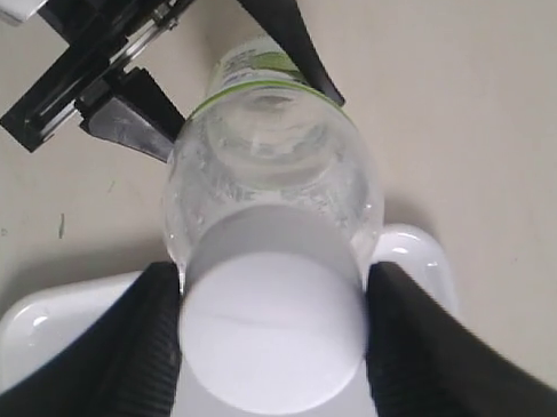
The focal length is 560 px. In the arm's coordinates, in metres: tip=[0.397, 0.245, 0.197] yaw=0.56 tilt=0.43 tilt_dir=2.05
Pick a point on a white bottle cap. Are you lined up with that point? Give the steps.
White bottle cap: at (278, 270)
Going straight down, the gripper lands at: (248, 231)
Error right in the image: about -0.001 m
Error up in the image: about 0.010 m (measured in the arm's xy plane; from this camera angle, the point appears below the landing spot)
Image right, in the arm's axes = (cos(yaw), sin(yaw)) = (cos(0.56), sin(0.56)) = (0.847, 0.531)
Image up, in the arm's axes = (-sin(yaw), cos(yaw)) = (-0.531, 0.847)
Move = error right * image right + error up * image up = -0.001 * (0.847, 0.531) + 0.010 * (-0.531, 0.847) = (-0.006, 0.008) m
Target = tip + move = (0.397, 0.245) + (-0.006, 0.008) = (0.391, 0.253) m
Length of the move = sqrt((-0.006)^2 + 0.008^2) = 0.010 m
Lined up (within 0.02 m)? 0.010 < 0.02, so yes
